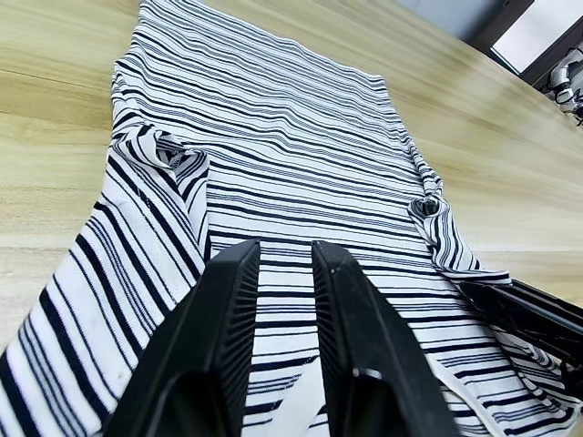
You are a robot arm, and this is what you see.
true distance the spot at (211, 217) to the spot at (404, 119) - 0.321 meters
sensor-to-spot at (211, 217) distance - 0.166 meters
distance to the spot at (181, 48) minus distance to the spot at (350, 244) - 0.036 meters
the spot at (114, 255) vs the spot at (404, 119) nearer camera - the spot at (114, 255)
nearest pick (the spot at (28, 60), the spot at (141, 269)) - the spot at (141, 269)
